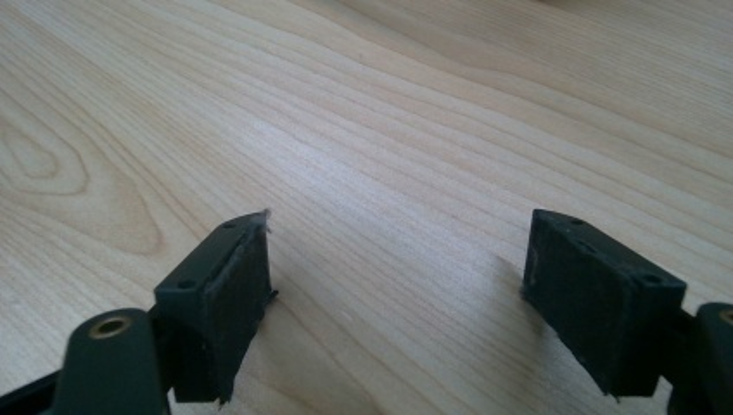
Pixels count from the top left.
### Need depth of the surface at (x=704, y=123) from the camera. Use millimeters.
Depth: 137 mm.

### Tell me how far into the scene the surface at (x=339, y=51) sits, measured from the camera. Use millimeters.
About 157 mm.

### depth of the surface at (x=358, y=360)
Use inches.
The depth is 3.8 in.

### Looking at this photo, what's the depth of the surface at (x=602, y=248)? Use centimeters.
Estimated at 6.9 cm.

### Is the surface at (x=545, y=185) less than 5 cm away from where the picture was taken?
Nope.

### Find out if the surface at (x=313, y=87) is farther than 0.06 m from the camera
Yep.

